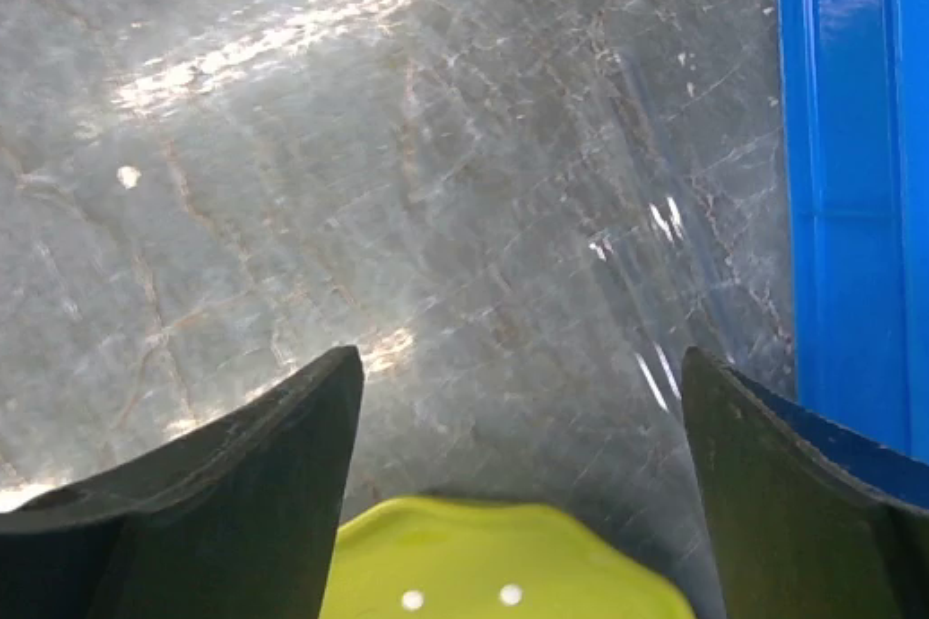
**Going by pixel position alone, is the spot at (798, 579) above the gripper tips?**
no

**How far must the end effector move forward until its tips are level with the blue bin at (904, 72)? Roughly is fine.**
approx. 2 inches

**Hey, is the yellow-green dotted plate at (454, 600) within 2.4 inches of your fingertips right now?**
no

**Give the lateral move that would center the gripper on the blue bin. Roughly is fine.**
right: 3 inches

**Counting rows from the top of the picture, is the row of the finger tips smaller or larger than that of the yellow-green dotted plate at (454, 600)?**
smaller

